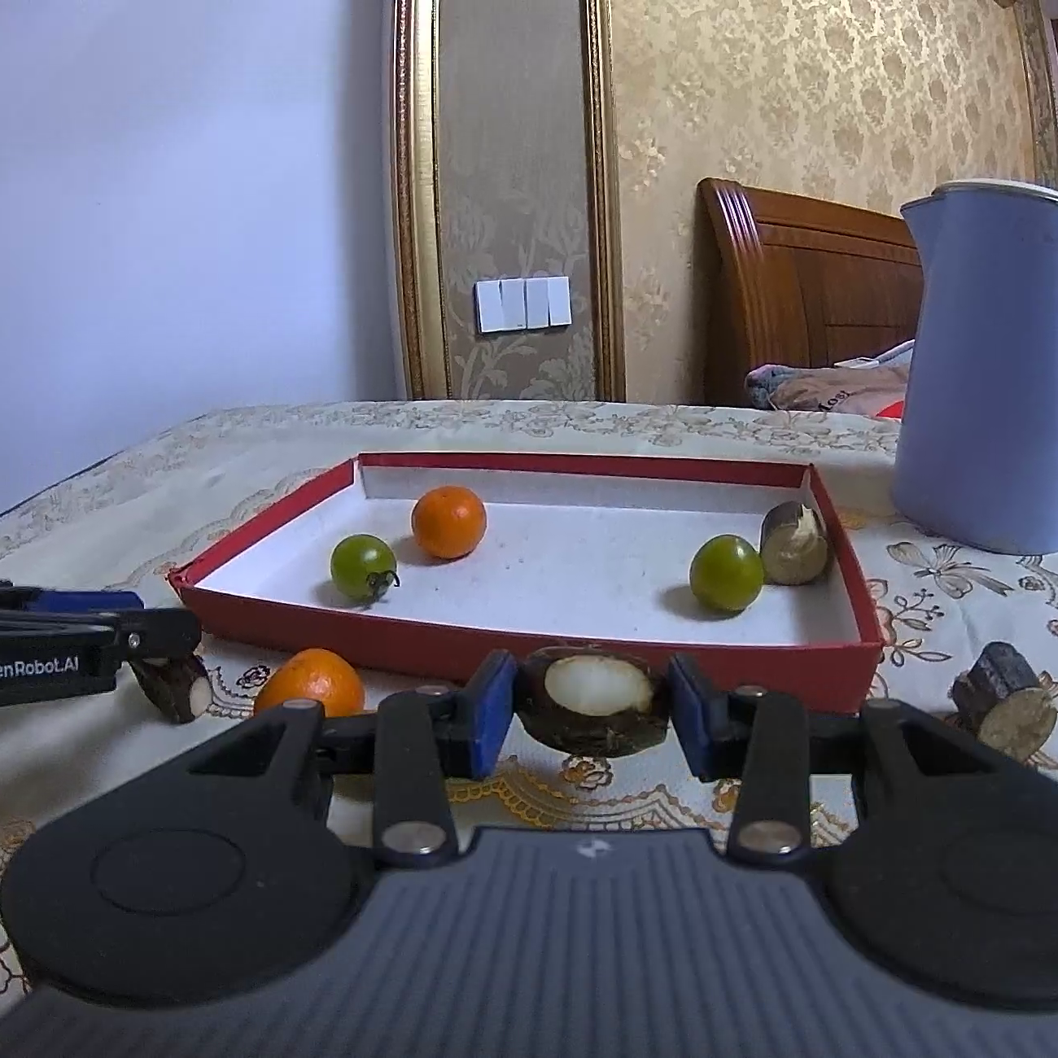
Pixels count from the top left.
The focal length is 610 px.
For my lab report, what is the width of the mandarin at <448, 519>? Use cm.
Something like 4.2 centimetres.
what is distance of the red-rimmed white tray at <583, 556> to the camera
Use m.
About 0.330 metres from the camera.
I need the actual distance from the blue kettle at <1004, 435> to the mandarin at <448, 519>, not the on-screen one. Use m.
Roughly 0.330 metres.
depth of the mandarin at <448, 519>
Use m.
Maybe 0.321 metres.
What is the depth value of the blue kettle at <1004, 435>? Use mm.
Depth: 301 millimetres.
